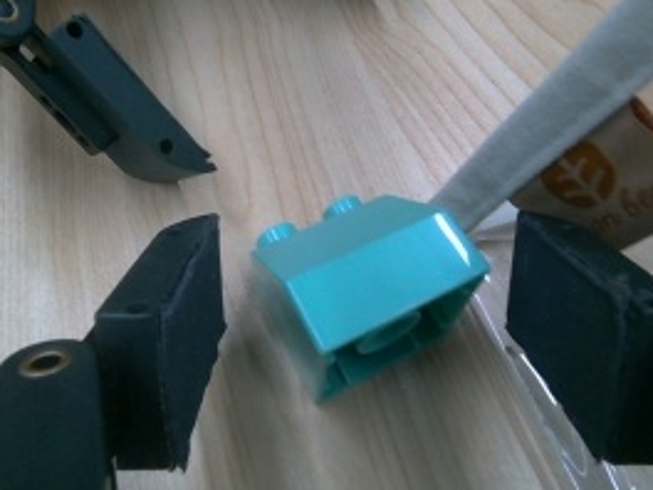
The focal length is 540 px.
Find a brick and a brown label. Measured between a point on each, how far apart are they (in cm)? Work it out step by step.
Brick: at (372, 280), depth ≈ 8.5 cm
Brown label: at (614, 181), depth ≈ 7.9 cm
Gap in the image plane ≈ 3.8 cm
Depth gap = 8.5 − 7.9 = 0.6 cm
Distance = √(gap in the image plane² + depth gap²) = √(3.8² + 0.6²) = 3.8 cm
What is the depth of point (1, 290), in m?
0.116
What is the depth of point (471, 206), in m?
0.106
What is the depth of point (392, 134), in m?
0.144
